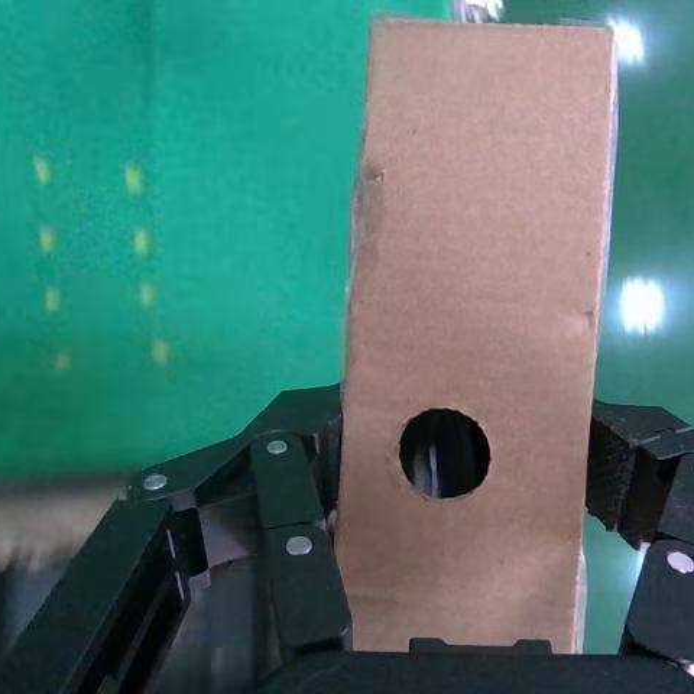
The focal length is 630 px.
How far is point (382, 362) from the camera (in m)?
0.124
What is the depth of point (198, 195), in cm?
55.0
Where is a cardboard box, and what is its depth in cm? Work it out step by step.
Location: (490, 100)
Edge pixels: (349, 329), (596, 345)
Size in pixels = √((596 − 349)² + (345 − 329)²) = 248 px
Physical size ≈ 4.8 cm
Distance from the camera = focal length × physical size ÷ size in pixels = 630 × 4.8 ÷ 248 = 12.2 cm
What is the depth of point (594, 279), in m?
0.121
